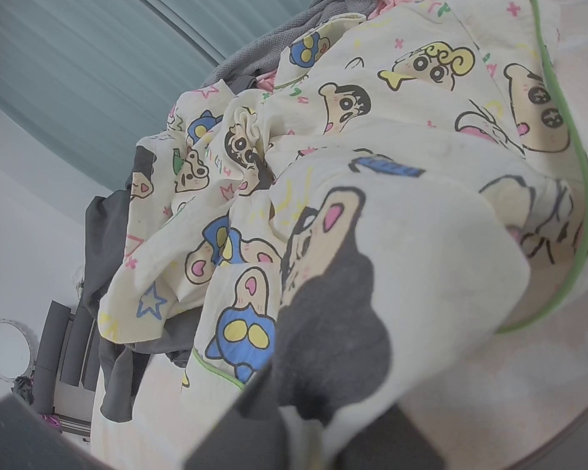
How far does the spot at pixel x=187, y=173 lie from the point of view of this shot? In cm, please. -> Its depth is about 17.8cm.
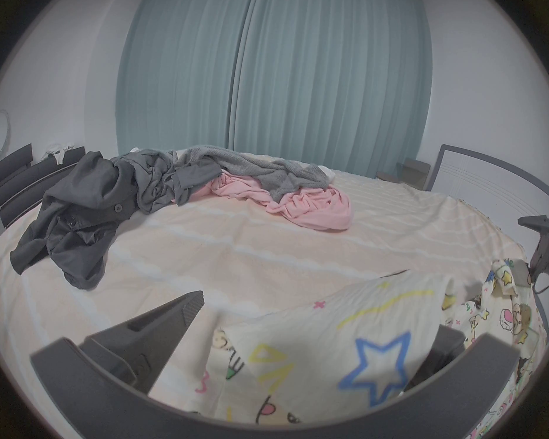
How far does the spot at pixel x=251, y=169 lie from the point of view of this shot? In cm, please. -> Its depth is about 31.1cm.
